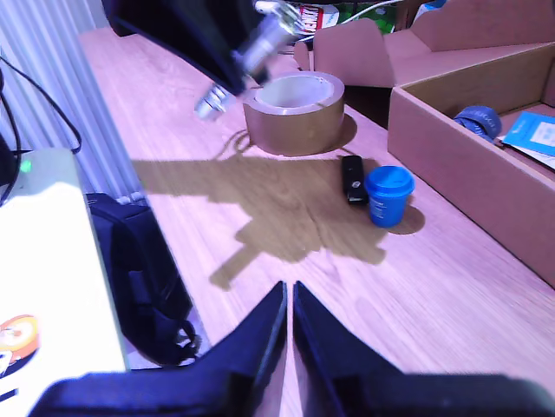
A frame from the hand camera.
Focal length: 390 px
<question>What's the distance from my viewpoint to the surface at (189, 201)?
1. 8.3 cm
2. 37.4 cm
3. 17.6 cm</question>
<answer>2</answer>
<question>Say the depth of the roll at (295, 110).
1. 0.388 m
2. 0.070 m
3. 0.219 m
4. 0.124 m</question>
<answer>1</answer>
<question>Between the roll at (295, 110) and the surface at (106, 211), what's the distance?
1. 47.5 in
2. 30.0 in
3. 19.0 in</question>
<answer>2</answer>
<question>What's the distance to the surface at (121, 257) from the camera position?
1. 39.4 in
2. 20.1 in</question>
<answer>1</answer>
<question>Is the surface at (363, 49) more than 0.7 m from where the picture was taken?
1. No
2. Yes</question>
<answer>1</answer>
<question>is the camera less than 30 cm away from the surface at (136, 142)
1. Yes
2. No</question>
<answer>2</answer>
